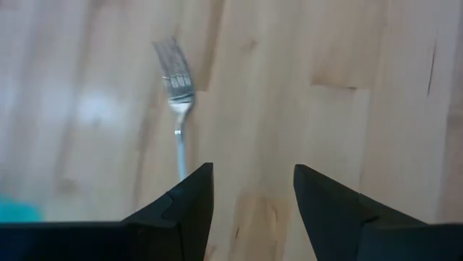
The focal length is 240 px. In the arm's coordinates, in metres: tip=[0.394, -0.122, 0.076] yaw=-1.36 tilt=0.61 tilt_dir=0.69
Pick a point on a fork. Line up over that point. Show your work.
Fork: at (179, 86)
Spot straight below the gripper: (277, 174)
Error right in the image ≈ -0.090 m
Error up in the image ≈ 0.083 m
Image right, in the arm's axes = (cos(yaw), sin(yaw)) = (cos(-1.36), sin(-1.36)) = (0.209, -0.978)
Image up, in the arm's axes = (-sin(yaw), cos(yaw)) = (0.978, 0.209)
Move = error right · image right + error up · image up = -0.090 · (0.209, -0.978) + 0.083 · (0.978, 0.209) = (0.062, 0.105) m
Goal = tip + move = (0.394, -0.122) + (0.062, 0.105) = (0.456, -0.017) m
Length of the move = √(0.062² + 0.105²) = 0.122 m
Lined up to begin with (within 0.02 m)? 0.122 ≥ 0.02, so no
